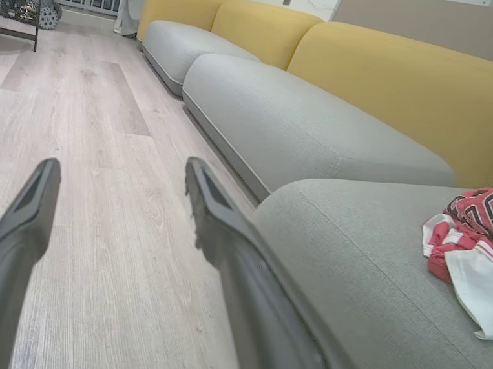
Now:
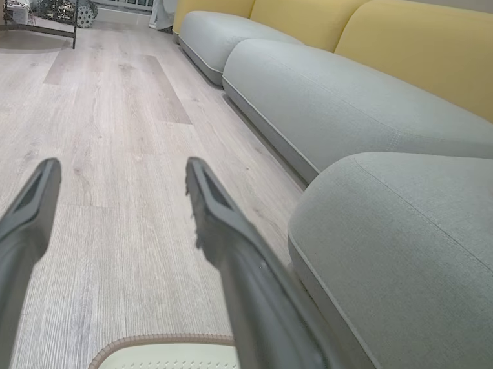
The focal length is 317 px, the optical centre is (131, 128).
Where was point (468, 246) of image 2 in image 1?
[396, 280]
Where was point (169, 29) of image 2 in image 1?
[133, 36]
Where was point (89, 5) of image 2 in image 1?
[53, 6]
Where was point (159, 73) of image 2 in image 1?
[121, 81]
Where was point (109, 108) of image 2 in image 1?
[68, 118]
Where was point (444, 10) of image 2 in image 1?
[386, 37]
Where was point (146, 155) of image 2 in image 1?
[104, 170]
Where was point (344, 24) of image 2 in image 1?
[297, 43]
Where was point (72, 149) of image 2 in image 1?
[26, 162]
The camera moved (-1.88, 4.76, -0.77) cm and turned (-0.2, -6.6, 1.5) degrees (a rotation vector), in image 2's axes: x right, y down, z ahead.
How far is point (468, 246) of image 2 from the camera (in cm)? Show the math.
Same point in image 1: (396, 280)
Lens distortion: too large to triangulate
Estimated depth ~ 39.3 cm
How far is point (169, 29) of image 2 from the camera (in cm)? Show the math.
Same point in image 1: (133, 36)
Lens distortion: small
Corrected for the turn = (133, 36) rotated by (0.2, 6.6, -1.5) degrees = (167, 34)
Shift in y = 34 - 29 = 5 px, too small to triangulate
Estimated depth ~ 348.6 cm
